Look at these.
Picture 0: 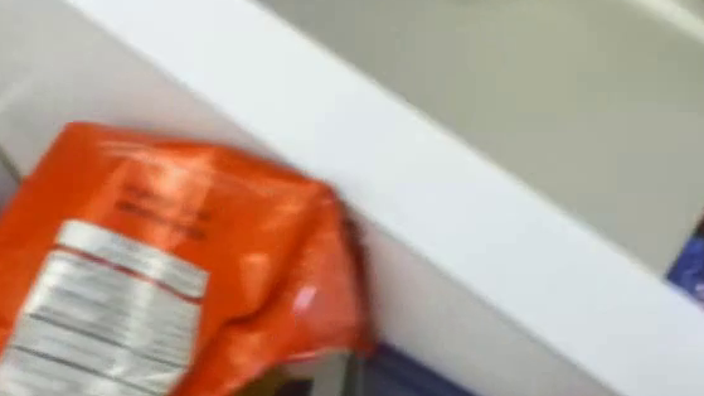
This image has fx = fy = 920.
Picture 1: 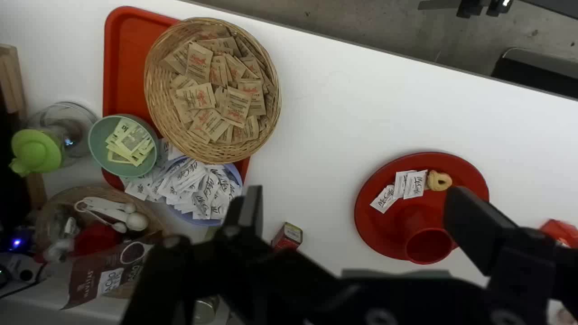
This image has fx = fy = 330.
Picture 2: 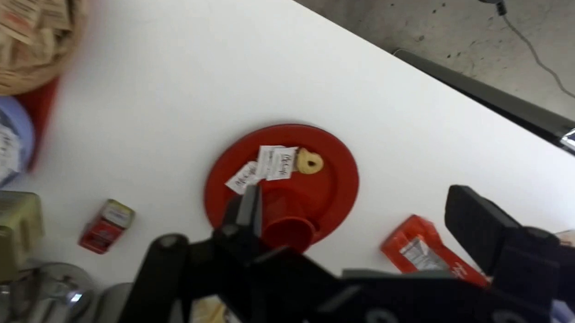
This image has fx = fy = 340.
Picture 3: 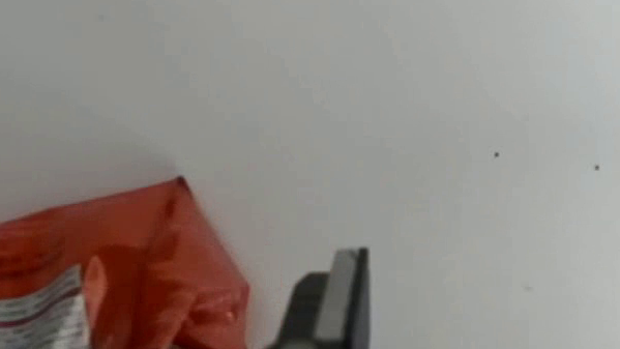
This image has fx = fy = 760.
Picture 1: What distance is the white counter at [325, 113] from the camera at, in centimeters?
61.8
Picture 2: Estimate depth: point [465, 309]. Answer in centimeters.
8.5
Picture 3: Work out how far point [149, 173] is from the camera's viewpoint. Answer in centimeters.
25.2
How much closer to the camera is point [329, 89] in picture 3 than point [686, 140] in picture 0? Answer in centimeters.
32.3
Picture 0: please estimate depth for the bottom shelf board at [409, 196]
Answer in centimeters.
25.5
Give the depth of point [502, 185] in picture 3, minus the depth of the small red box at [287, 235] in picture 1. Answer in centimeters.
-46.5
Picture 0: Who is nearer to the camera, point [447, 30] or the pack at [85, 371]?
pack at [85, 371]
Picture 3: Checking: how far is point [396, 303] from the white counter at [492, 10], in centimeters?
10.0
